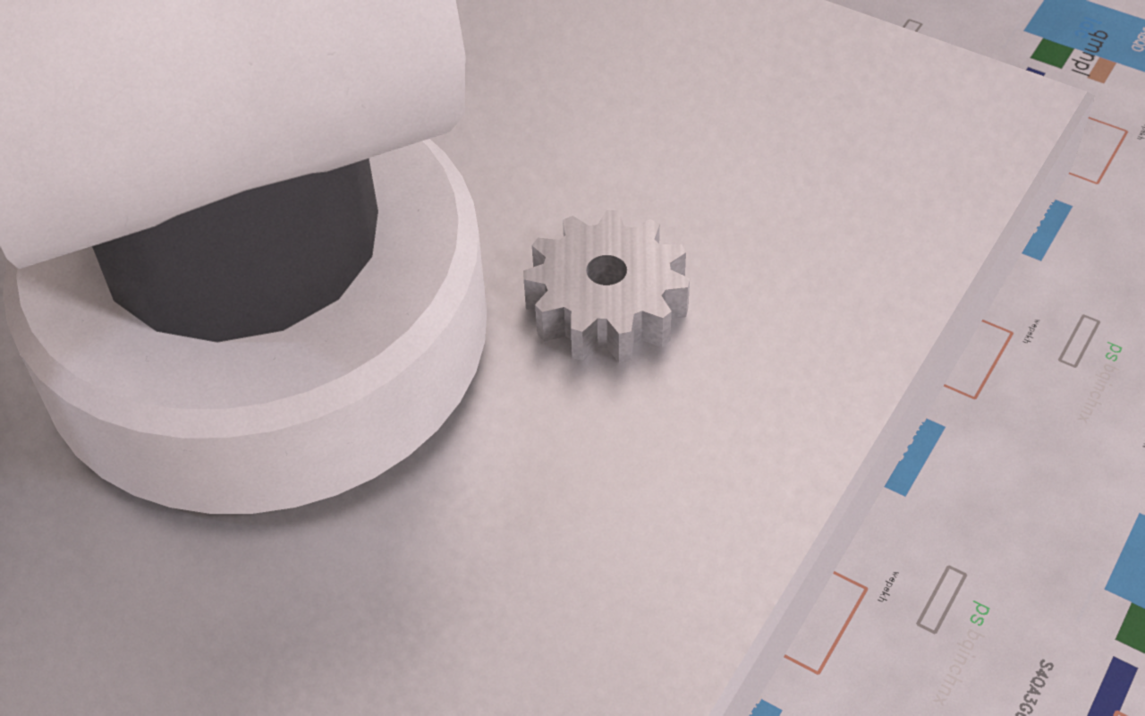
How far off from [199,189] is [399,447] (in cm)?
7.9

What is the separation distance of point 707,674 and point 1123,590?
0.826m

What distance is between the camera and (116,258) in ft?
0.968

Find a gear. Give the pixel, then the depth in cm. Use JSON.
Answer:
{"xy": [616, 306], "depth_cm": 34.1}

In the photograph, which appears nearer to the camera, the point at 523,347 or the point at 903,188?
the point at 523,347

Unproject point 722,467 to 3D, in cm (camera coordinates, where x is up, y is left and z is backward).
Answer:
(-2.4, -3.2, -32.6)

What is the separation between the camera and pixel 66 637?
30.4cm

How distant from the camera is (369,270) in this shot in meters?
0.317

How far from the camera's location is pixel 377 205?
1.079 feet

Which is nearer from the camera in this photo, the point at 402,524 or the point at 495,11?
the point at 402,524

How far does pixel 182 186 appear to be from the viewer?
0.856ft

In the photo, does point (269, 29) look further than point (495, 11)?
No

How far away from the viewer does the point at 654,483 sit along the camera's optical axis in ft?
1.061

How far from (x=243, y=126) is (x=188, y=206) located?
0.025 meters

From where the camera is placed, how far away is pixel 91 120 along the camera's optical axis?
242 mm

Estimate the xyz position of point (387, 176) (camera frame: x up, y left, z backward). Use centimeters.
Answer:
(4.0, 4.1, -33.4)

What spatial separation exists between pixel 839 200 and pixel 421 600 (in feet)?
0.484

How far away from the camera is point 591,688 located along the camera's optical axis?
0.294 m
